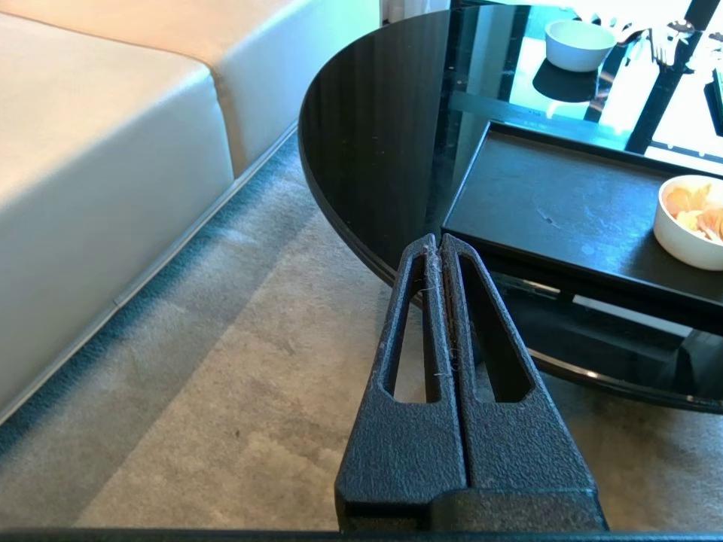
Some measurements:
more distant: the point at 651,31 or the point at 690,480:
the point at 651,31
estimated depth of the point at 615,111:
76.3 centimeters
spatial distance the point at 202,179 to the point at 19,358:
45.3 centimeters
